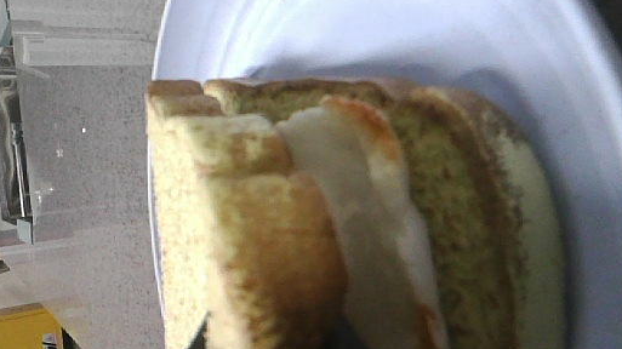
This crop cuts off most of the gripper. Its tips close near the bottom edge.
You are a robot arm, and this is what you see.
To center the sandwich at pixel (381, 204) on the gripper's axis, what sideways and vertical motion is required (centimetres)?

2.0 cm right, 2.6 cm up.

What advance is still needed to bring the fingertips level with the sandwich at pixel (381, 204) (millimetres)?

9 mm.

